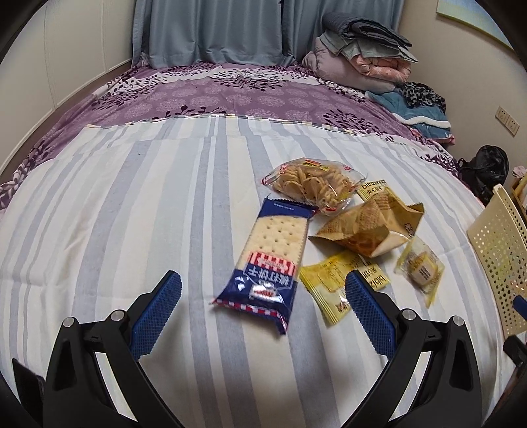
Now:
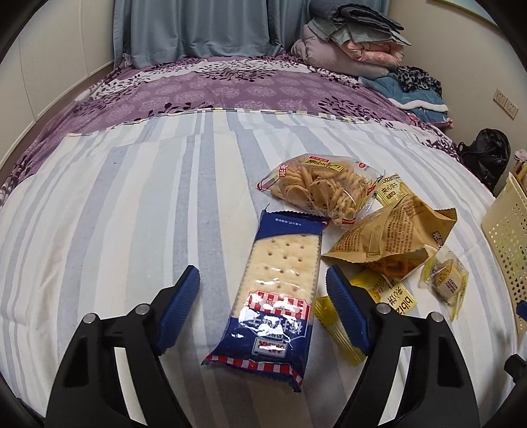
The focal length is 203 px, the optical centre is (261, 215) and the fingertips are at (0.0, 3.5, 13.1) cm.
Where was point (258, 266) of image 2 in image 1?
[258, 235]
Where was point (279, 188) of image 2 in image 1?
[279, 183]
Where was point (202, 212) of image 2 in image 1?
[215, 197]
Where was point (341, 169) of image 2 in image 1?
[328, 170]
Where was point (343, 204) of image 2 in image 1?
[328, 196]
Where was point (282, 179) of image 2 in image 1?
[282, 176]
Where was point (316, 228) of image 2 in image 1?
[305, 213]
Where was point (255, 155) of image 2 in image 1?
[262, 156]
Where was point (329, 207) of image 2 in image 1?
[317, 199]
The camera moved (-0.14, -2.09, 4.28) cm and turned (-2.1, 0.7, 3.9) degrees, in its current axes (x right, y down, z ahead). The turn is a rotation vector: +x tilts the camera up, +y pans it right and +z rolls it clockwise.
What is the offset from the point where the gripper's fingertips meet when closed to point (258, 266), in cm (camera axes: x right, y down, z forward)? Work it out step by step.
In image 1: (258, 235)
Lens distortion: small
With the camera's turn undone = (258, 235) rotated by (2.1, -0.7, -3.9) degrees = (257, 228)
Disparity in y = 228 - 266 = -38 px
Pixels from centre = 228 - 215 = 13 px
Depth = (focal length * move down - pixels from centre * move ahead) / disparity = (203 * (-2.09) - 13 * 4.28) / (-38) = (-424.27 - 55.64) / (-38) = -479.91 / (-38) = 12.6 cm
Right of the camera = (x - centre x) * depth / focal length = (258 - 261) * 12.6 / 203 = -0.2 cm
Down from the camera = (y - centre y) * depth / focal length = (266 - 215) * 12.6 / 203 = 3.2 cm
From the fingertips = (right, down, depth) - fingertips = (-0.2, 3.2, 12.6) - (0.0, 3.5, 13.1) = (-0.2, -0.3, -0.5) cm
Between the fingers? yes
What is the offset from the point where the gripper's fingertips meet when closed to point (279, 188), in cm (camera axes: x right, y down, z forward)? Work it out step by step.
In image 1: (279, 183)
Lens distortion: small
With the camera's turn undone = (279, 183) rotated by (2.1, -0.7, -3.9) degrees = (274, 174)
Disparity in y = 174 - 188 = -14 px
Pixels from centre = 174 - 215 = -41 px
Depth = (focal length * move down - pixels from centre * move ahead) / disparity = (203 * (-2.09) - (-41) * 4.28) / (-14) = (-424.27 - (-175.48)) / (-14) = -248.79 / (-14) = 17.8 cm
Right of the camera = (x - centre x) * depth / focal length = (279 - 261) * 17.8 / 203 = 1.6 cm
Down from the camera = (y - centre y) * depth / focal length = (188 - 215) * 17.8 / 203 = -2.4 cm
From the fingertips = (right, down, depth) - fingertips = (1.6, -2.4, 17.8) - (0.0, 3.5, 13.1) = (1.6, -5.9, 4.7) cm
Between the fingers? no
